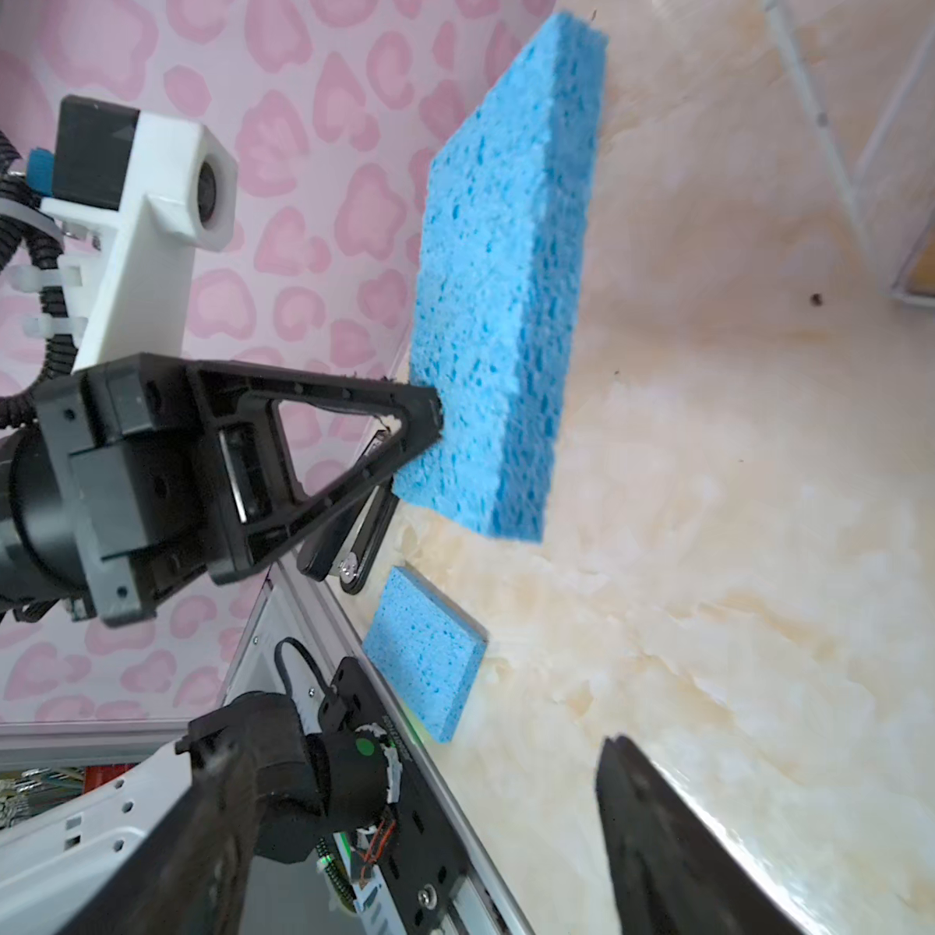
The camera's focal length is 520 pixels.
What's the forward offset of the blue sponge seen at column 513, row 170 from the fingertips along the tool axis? Roughly 91 millimeters.
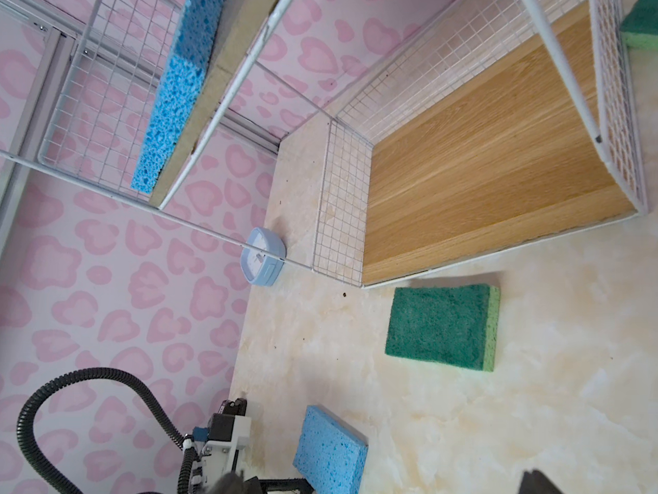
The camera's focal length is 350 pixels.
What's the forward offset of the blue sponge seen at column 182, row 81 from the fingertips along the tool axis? Roughly 142 millimeters.
